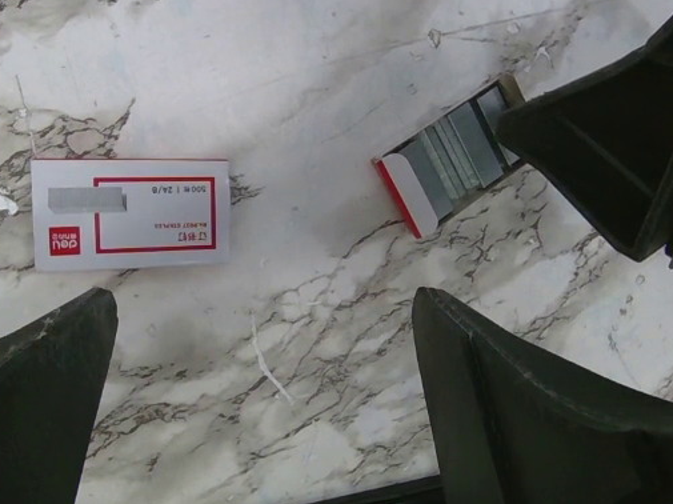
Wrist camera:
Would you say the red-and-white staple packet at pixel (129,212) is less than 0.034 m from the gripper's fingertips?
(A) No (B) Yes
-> A
